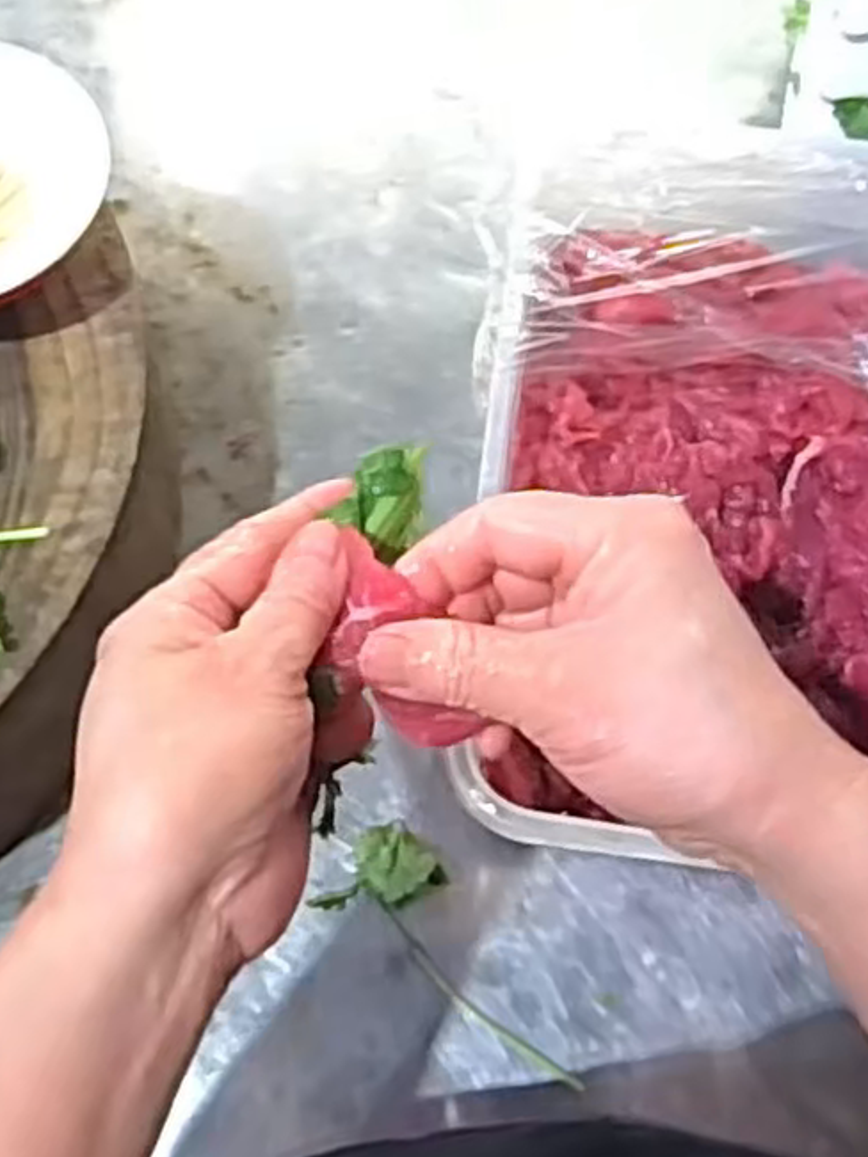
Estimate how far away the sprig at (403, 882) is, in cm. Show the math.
Opposite edges: (317, 894), (582, 1089)
Real span ≈ 13.0 cm
Span in the image = √((582 - 317)² + (1089 - 894)²) = 329 px
Focal length ≈ 1200 px
Distance from the camera = focal length × real span / span in the image = 1200 × 13.0 / 329 = 47.4 cm
